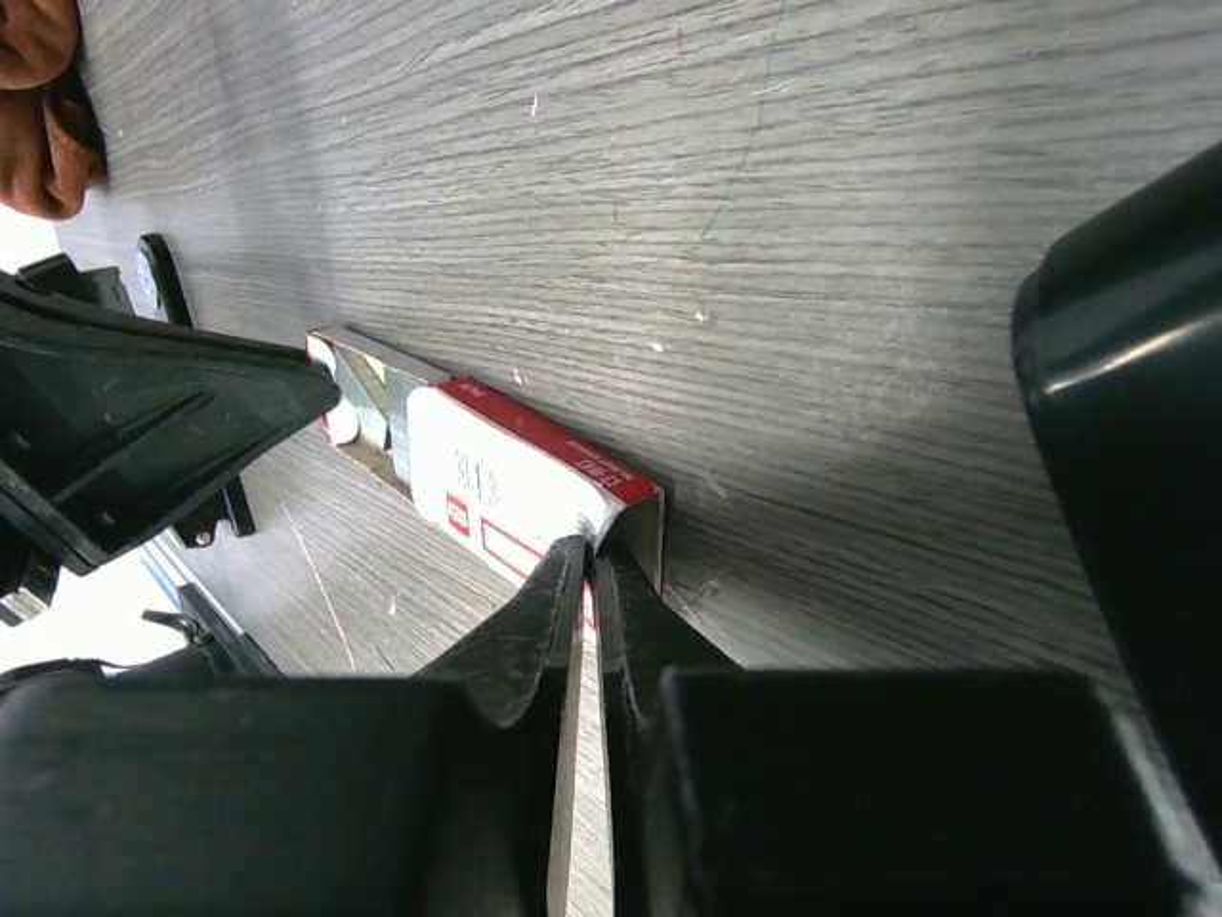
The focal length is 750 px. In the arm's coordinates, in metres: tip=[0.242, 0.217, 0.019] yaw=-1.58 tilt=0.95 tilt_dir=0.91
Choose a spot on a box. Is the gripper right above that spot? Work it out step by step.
Box: pixel (493, 472)
Spot straight below the gripper: (626, 541)
Error right in the image ≈ -0.030 m
Error up in the image ≈ 0.010 m
Image right, in the arm's axes = (cos(yaw), sin(yaw)) = (cos(-1.58), sin(-1.58)) = (-0.009, -1.000)
Image up, in the arm's axes = (-sin(yaw), cos(yaw)) = (1.000, -0.009)
Move = error right × image right + error up × image up = -0.030 × (-0.009, -1.000) + 0.010 × (1.000, -0.009) = (0.010, 0.030) m
Target = tip + move = (0.242, 0.217) + (0.010, 0.030) = (0.252, 0.247) m
Distance to move = √(0.010² + 0.030²) = 0.032 m
Lined up (within 0.02 m)? 0.032 ≥ 0.02, so no
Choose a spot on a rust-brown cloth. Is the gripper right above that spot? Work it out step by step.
Rust-brown cloth: pixel (52, 161)
Spot straight below the gripper: (626, 541)
Error right in the image ≈ -0.395 m
Error up in the image ≈ 0.083 m
Image right, in the arm's axes = (cos(yaw), sin(yaw)) = (cos(-1.58), sin(-1.58)) = (-0.009, -1.000)
Image up, in the arm's axes = (-sin(yaw), cos(yaw)) = (1.000, -0.009)
Move = error right × image right + error up × image up = -0.395 × (-0.009, -1.000) + 0.083 × (1.000, -0.009) = (0.087, 0.394) m
Target = tip + move = (0.242, 0.217) + (0.087, 0.394) = (0.329, 0.611) m
Distance to move = √(0.087² + 0.394²) = 0.403 m
Lined up (within 0.02 m)? 0.403 ≥ 0.02, so no
